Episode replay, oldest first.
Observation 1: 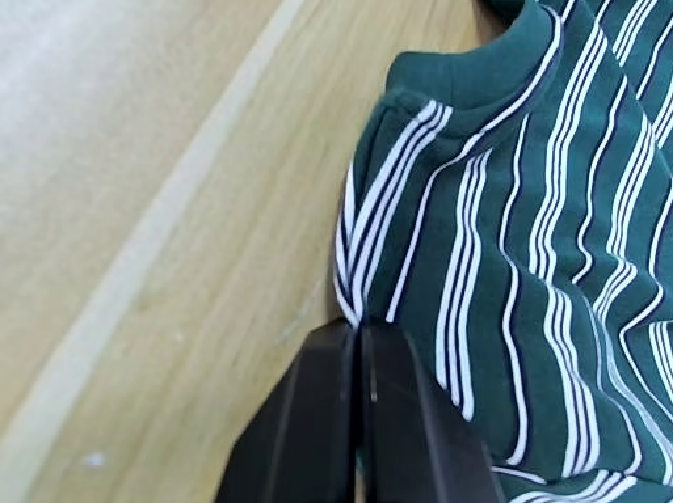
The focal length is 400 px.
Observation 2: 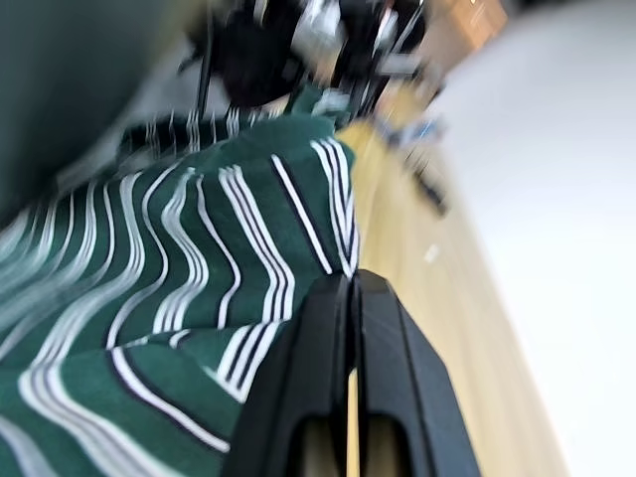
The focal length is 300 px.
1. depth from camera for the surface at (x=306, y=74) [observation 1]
11.7 centimetres.
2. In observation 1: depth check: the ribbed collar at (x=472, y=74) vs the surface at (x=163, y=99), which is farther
The ribbed collar at (x=472, y=74).
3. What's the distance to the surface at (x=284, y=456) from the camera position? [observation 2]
5.2 centimetres.
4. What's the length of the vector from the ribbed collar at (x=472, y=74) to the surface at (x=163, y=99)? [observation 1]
10.1 centimetres.
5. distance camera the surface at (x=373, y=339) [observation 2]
6.6 centimetres.
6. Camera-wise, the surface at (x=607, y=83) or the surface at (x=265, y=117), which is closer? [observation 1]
The surface at (x=265, y=117).
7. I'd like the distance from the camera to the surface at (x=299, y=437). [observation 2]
5.5 centimetres.
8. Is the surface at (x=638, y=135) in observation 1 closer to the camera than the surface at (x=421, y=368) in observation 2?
Nope.
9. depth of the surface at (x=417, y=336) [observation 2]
6.8 centimetres.
